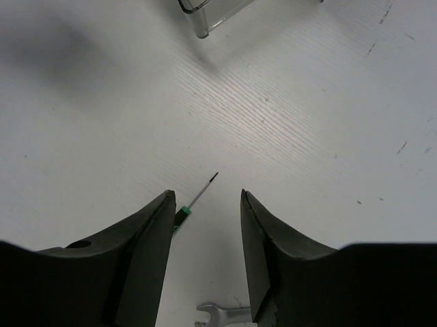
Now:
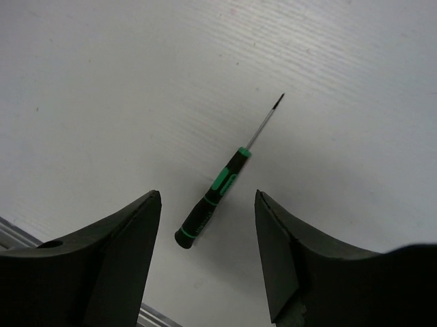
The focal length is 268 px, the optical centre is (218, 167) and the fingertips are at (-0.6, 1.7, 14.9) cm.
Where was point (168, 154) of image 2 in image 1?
[127, 205]
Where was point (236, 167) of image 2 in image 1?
[178, 221]
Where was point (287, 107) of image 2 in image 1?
[219, 181]
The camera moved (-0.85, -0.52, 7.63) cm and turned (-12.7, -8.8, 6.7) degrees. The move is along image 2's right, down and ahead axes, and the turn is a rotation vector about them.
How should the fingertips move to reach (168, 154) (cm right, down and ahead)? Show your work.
In image 1: (127, 205)
Lens distortion: small
Corrected for the turn = (127, 205) rotated by (12.7, 8.8, -6.7) degrees = (173, 153)
Disparity in x = 173 - 168 = 5 px, too small to triangulate
Estimated depth ≈ 22.6 cm
Right of the camera = (x - centre x) · depth / focal length = (168 - 218) · 22.6 / 268 = -4.2 cm
Down from the camera = (y - centre y) · depth / focal length = (154 - 167) · 22.6 / 268 = -1.1 cm
From the fingertips = (right, down, depth) - fingertips = (-4.2, -1.1, 22.6) - (-0.6, 1.7, 14.9) = (-3.6, -2.8, 7.7) cm
Would closing now pinch that exact spot? no
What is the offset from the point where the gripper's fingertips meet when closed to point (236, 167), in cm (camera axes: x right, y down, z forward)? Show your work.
In image 1: (178, 221)
Lens distortion: small, but the point shifts too little to triangulate reliably
Estimated depth ≈ 20.9 cm
Right of the camera = (x - centre x) · depth / focal length = (236 - 218) · 20.9 / 268 = 1.4 cm
Down from the camera = (y - centre y) · depth / focal length = (167 - 167) · 20.9 / 268 = 0.0 cm
From the fingertips = (right, down, depth) - fingertips = (1.4, 0.0, 20.9) - (-0.6, 1.7, 14.9) = (2.0, -1.7, 6.0) cm
Would closing now pinch that exact spot? no
